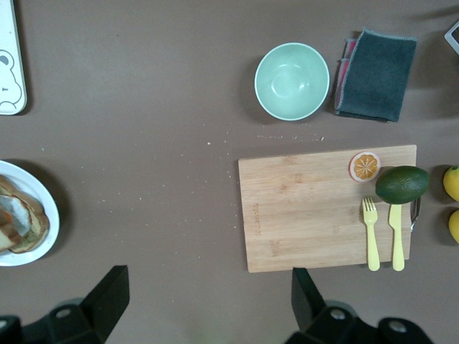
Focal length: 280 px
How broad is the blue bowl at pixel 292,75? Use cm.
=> approx. 11.7 cm
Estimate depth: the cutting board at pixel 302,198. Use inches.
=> approx. 20.8 in
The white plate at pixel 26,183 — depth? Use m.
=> approx. 0.526 m
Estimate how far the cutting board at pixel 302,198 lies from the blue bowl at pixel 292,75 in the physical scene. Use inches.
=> approx. 8.9 in
